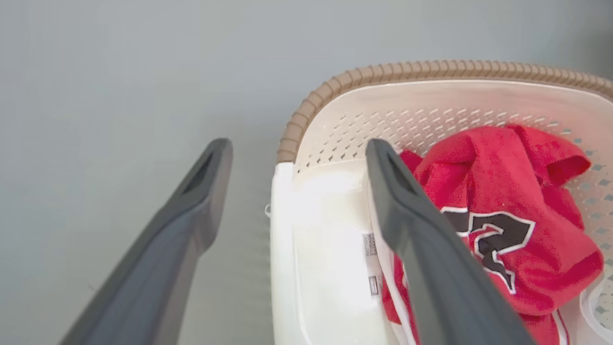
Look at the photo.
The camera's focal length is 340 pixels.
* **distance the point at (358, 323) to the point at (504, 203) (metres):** 0.143
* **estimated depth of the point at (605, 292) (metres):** 0.267
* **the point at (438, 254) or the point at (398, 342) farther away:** point at (398, 342)
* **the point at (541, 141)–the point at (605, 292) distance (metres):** 0.126
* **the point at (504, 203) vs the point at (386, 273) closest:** point at (504, 203)
